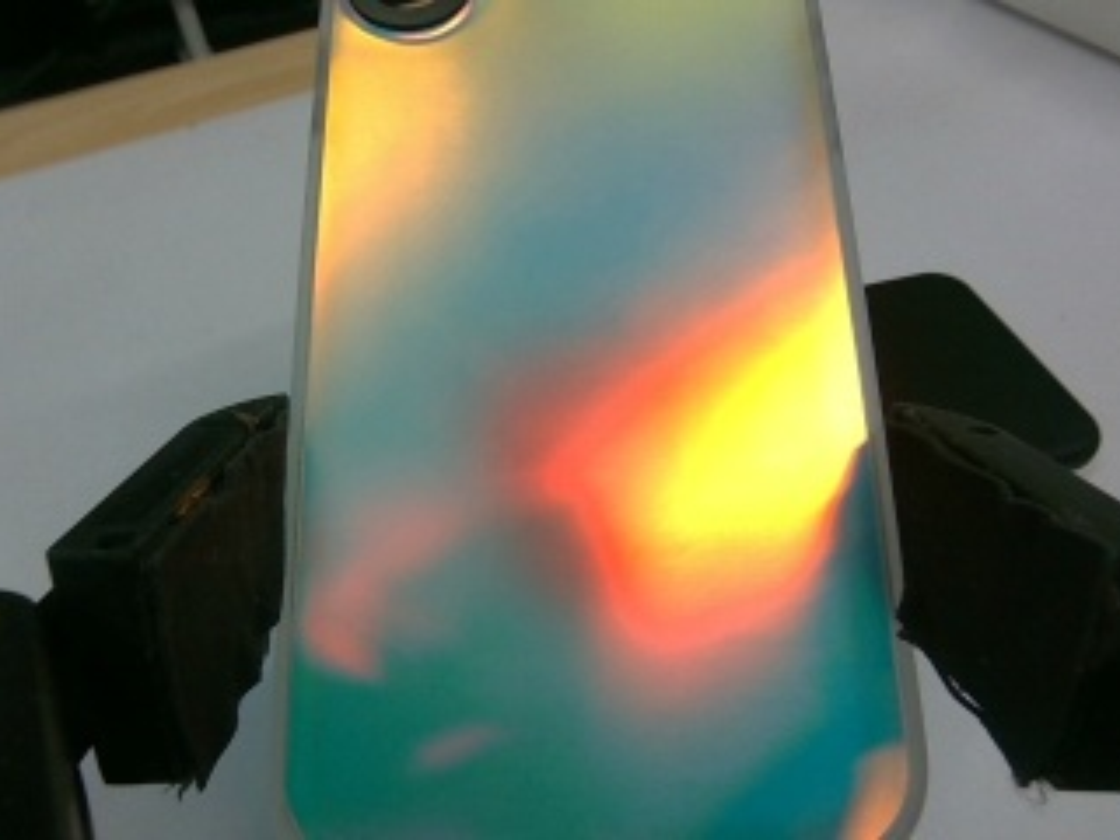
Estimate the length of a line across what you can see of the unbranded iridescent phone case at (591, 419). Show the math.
Actual span ≈ 6.6 cm
Opposite edges: (299, 419), (876, 419)
Apparent span = 876 − 299 = 577 px
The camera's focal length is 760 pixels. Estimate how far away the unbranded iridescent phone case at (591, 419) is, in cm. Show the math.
Depth = focal length × actual span ÷ apparent span = 760 × 6.6 ÷ 577 = 8.7 cm
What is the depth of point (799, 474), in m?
0.084
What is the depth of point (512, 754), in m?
0.080
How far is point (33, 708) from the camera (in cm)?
5.4
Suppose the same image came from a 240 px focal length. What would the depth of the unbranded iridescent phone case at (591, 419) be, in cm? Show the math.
Depth = focal length × actual span ÷ apparent span = 240 × 6.6 ÷ 577 = 2.7 cm
